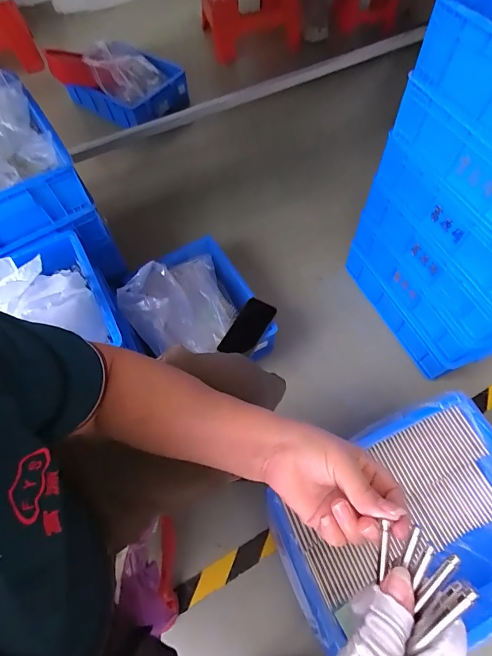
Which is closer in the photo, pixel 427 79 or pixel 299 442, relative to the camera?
pixel 299 442

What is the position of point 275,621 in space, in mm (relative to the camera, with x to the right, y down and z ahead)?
(54, 540, 651)

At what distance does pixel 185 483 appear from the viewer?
0.41 m

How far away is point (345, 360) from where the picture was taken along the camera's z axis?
1015mm

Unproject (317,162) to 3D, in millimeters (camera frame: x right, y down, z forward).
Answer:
(269, -625, 1332)

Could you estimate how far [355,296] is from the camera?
3.292ft

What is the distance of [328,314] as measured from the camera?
102.1 cm

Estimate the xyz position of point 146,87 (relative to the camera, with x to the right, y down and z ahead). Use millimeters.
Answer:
(-350, -839, 1236)

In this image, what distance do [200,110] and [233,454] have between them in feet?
3.71

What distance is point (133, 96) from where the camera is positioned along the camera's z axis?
1.24 m

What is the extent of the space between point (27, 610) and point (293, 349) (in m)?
0.87

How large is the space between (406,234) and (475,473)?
19.13 inches

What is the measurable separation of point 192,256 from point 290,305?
0.31m

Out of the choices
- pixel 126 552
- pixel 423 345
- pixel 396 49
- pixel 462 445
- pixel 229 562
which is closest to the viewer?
pixel 126 552

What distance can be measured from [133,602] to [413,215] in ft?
2.72

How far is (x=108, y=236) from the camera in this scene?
809mm

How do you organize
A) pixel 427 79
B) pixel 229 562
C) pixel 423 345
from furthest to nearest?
pixel 423 345, pixel 229 562, pixel 427 79

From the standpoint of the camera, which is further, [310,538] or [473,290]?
[473,290]

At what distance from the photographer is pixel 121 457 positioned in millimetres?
386

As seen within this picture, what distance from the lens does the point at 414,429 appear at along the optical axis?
0.64m

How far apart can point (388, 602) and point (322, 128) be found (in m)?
1.37

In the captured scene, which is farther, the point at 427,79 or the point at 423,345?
the point at 423,345

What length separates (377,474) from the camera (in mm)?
304
